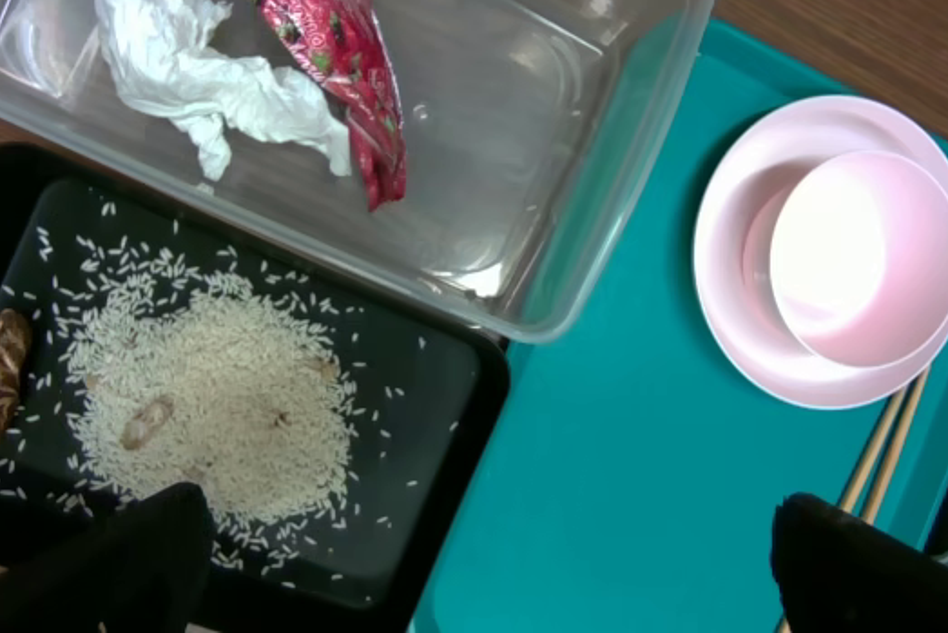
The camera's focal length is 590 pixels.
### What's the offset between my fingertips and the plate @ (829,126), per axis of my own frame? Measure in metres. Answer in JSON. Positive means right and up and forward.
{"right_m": 0.201, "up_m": 0.016, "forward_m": 0.293}

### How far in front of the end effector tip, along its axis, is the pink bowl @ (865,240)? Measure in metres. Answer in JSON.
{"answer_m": 0.274}

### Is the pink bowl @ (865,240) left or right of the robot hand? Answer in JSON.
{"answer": "right"}

